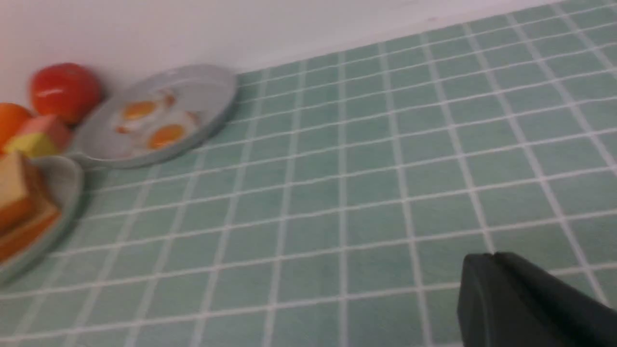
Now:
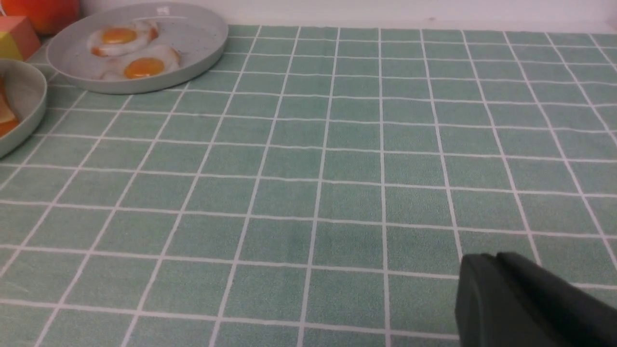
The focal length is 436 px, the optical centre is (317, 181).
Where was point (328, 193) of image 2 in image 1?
[351, 219]
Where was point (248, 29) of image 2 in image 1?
[256, 74]
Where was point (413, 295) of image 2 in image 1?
[452, 309]
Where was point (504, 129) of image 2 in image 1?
[522, 116]
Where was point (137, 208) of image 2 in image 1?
[175, 271]
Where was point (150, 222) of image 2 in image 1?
[188, 283]
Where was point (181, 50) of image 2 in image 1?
[197, 110]
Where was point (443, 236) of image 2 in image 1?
[473, 241]
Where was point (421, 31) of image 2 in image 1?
[423, 34]
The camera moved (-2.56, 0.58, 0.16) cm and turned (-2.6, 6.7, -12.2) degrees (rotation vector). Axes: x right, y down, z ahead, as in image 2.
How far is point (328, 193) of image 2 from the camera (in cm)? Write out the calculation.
Same point in image 1: (351, 219)
Lens distortion: small
Corrected for the turn = (351, 219) rotated by (2.6, -6.7, 12.2) degrees = (294, 200)
Parallax in x = 294 - 328 = -34 px
Pixels from centre = 294 - 317 = -23 px
Depth = (focal length * move right - pixels from centre * move ahead) / parallax = (436 * (-2.56) - (-23) * 0.16) / (-34) = (-1116.16 - (-3.68)) / (-34) = -1112.48 / (-34) = 32.7 cm
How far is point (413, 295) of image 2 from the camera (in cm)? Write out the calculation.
Same point in image 1: (452, 309)
Lens distortion: small
Corrected for the turn = (452, 309) rotated by (2.6, -6.7, 12.2) degrees = (370, 304)
Parallax in x = 370 - 413 = -43 px
Pixels from centre = 370 - 317 = 53 px
Depth = (focal length * move right - pixels from centre * move ahead) / parallax = (436 * (-2.56) - 53 * 0.16) / (-43) = (-1116.16 - 8.48) / (-43) = -1124.64 / (-43) = 26.2 cm
